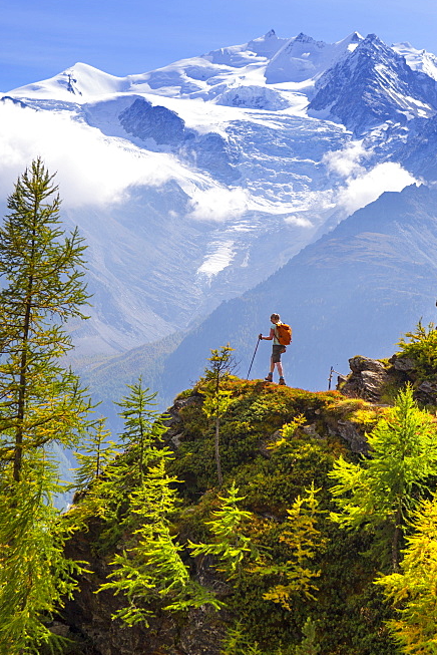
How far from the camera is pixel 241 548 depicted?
18.7 metres

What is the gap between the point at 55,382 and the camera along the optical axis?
18047mm

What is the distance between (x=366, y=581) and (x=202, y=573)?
5588 millimetres

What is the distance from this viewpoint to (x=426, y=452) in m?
16.4

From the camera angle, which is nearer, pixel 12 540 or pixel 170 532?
pixel 12 540

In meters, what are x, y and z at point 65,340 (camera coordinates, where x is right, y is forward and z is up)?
(-4.84, 18.70, -0.44)

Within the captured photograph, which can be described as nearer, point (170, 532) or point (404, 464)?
point (404, 464)

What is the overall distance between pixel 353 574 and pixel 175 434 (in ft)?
39.6

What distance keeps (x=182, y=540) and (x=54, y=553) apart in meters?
5.34

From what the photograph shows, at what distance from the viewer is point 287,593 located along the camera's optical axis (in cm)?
1732

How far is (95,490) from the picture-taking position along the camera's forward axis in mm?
21726

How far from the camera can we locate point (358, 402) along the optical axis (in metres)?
24.7

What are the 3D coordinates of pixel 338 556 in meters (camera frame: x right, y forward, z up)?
(3.88, 18.81, -7.42)

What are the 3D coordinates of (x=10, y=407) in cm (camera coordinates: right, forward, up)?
(-637, 1787, -247)

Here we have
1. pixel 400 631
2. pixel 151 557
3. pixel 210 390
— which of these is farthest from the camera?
pixel 210 390

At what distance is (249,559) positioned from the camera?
1926cm

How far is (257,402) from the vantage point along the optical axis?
27355 millimetres

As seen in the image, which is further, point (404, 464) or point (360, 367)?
point (360, 367)

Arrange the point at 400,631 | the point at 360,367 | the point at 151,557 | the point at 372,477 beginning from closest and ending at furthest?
the point at 400,631
the point at 372,477
the point at 151,557
the point at 360,367

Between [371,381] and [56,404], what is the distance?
15383mm

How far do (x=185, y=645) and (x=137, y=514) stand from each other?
468 cm

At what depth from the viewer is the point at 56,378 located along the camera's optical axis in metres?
18.2

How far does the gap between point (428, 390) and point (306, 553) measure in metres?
11.0
